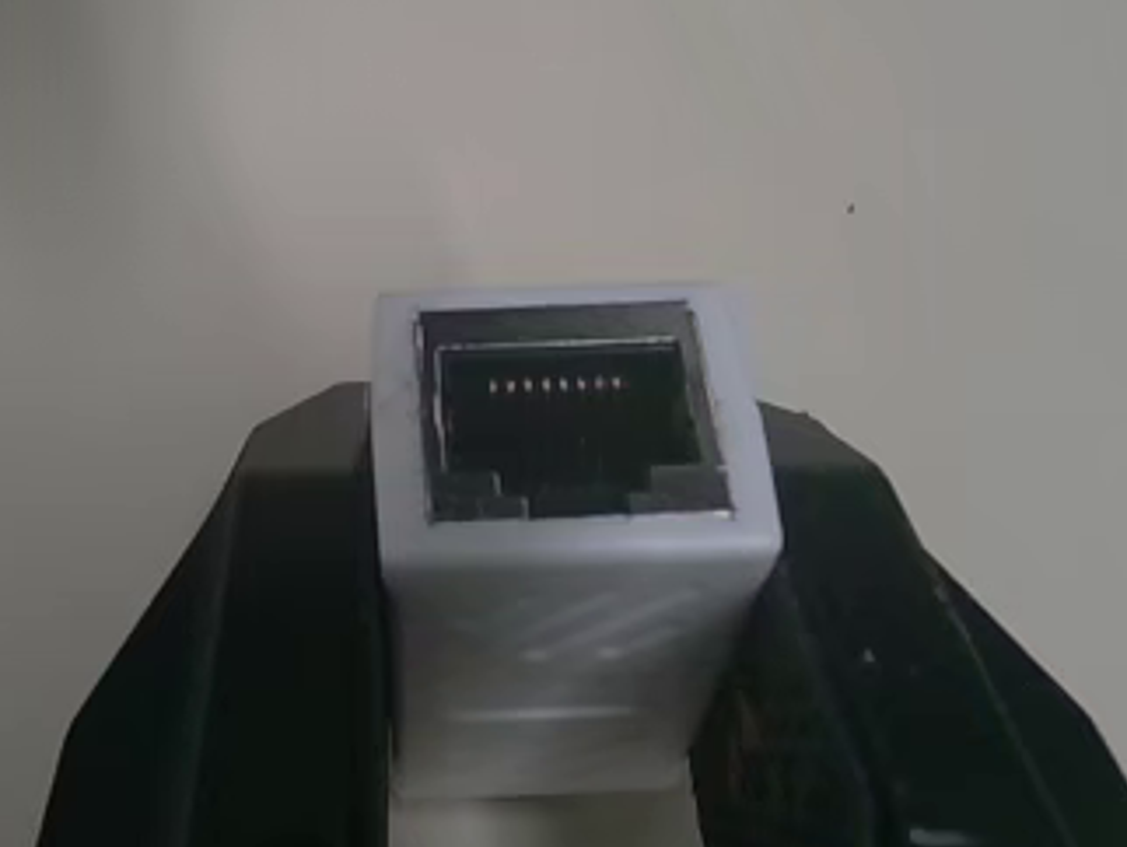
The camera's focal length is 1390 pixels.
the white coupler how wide 21 millimetres
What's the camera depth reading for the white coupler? 70 millimetres
